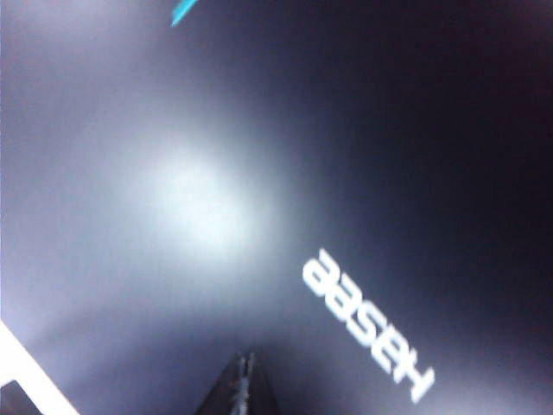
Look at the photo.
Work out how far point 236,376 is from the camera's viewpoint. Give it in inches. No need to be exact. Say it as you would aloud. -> Three inches.
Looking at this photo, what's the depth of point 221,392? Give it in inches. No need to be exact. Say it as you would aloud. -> Three inches.
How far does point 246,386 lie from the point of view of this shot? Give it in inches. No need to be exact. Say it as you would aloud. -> Three inches.
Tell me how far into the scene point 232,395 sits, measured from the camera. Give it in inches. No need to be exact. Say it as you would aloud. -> Three inches.
